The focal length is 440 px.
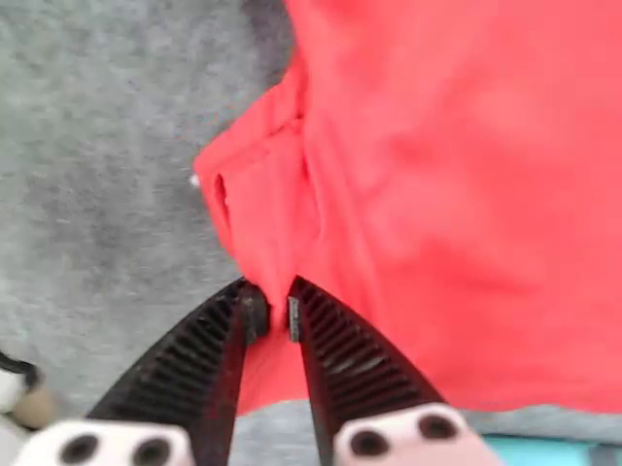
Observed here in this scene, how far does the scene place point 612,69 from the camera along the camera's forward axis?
135 millimetres

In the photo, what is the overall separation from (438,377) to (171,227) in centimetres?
12.5

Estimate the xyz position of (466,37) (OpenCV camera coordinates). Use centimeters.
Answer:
(4.8, -5.7, 13.2)

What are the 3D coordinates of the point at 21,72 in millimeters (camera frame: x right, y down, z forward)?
(-96, -53, 150)

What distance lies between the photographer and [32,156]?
16.5cm

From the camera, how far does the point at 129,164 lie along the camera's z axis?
0.166 metres

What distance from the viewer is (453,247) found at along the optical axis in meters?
0.158

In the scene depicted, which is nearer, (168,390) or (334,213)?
(168,390)

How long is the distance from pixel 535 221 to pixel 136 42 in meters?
0.149

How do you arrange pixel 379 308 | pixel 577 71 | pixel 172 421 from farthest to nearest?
pixel 379 308
pixel 577 71
pixel 172 421

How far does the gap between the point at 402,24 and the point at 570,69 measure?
0.054 meters

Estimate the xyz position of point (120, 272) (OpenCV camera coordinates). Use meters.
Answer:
(-0.079, 0.019, 0.190)

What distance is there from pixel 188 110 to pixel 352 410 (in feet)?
0.381

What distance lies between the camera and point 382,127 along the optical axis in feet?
0.469

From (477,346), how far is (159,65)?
0.519 feet

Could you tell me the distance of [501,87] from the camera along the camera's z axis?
13.8 centimetres

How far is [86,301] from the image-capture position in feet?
0.651

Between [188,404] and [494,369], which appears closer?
[188,404]

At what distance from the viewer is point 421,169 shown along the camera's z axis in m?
0.149

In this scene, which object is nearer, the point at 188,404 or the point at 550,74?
the point at 188,404

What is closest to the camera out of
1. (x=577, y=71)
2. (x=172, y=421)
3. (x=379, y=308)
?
(x=172, y=421)

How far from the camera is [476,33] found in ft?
0.431

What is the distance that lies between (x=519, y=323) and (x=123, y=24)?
178 millimetres
